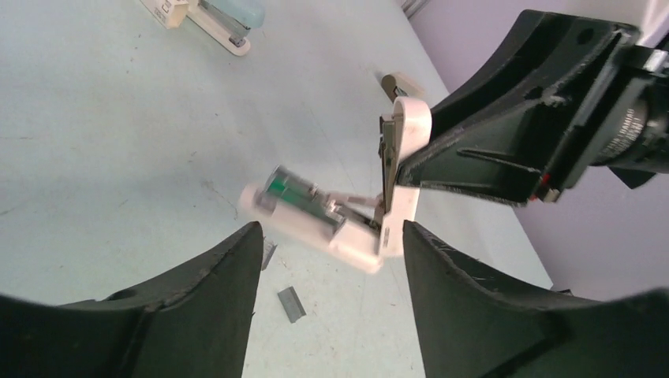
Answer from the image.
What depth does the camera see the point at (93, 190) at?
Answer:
22.2 cm
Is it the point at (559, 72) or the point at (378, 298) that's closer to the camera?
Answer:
the point at (559, 72)
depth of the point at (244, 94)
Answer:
35.0 cm
